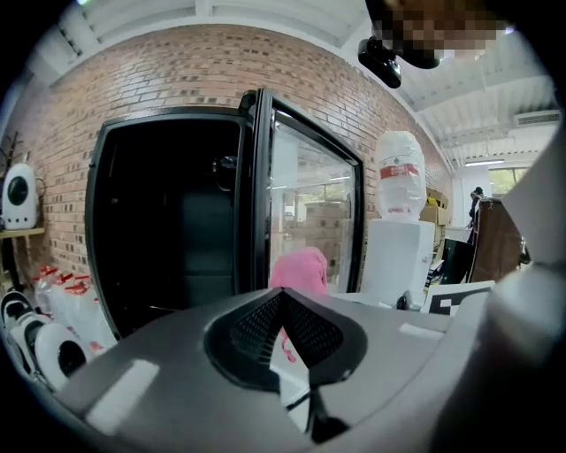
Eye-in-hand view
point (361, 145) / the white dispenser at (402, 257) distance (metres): 0.781
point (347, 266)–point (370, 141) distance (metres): 1.013
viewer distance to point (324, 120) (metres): 0.680
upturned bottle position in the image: (400, 172)
